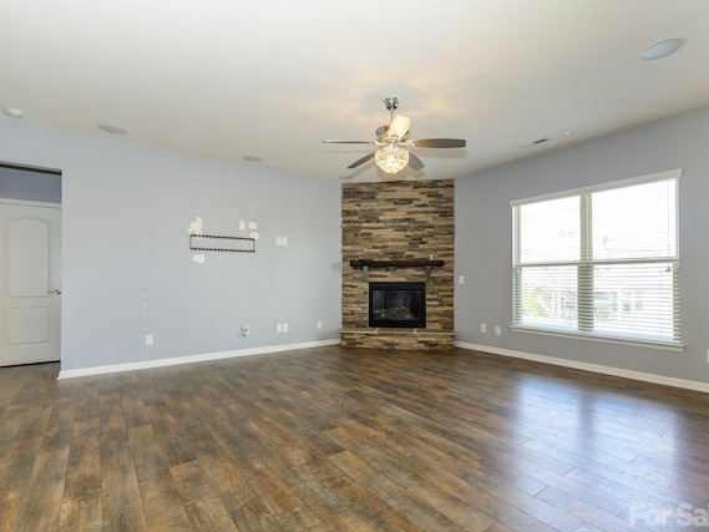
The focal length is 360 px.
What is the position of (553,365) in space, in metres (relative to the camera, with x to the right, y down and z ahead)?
(2.57, 1.29, 4.54)

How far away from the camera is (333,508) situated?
67.3 inches

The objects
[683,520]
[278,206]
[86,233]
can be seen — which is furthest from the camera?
[278,206]

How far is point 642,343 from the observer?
12.7ft

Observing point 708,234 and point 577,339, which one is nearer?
point 708,234

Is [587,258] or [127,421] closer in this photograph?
[127,421]

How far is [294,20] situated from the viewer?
2.40m

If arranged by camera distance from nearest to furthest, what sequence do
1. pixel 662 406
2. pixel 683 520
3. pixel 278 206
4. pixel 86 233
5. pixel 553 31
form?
pixel 683 520 < pixel 553 31 < pixel 662 406 < pixel 86 233 < pixel 278 206

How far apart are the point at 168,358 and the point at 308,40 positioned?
4071mm

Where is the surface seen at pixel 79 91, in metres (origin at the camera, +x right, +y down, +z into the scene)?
(-2.47, -1.56, 3.30)

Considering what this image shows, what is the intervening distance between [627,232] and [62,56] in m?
5.65

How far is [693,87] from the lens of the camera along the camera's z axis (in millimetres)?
3179

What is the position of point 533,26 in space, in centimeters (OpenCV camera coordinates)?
(119, -158, 242)

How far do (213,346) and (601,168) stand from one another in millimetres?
5482

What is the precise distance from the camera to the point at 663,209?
3.85m

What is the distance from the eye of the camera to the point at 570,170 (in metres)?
4.59

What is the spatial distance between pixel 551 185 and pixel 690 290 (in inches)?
77.0

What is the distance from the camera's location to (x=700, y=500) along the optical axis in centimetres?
174

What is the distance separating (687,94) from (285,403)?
462 centimetres

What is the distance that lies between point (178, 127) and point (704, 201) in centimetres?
555

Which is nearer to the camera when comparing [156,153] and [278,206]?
[156,153]

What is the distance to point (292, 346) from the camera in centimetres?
567

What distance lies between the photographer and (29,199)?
4.89 meters
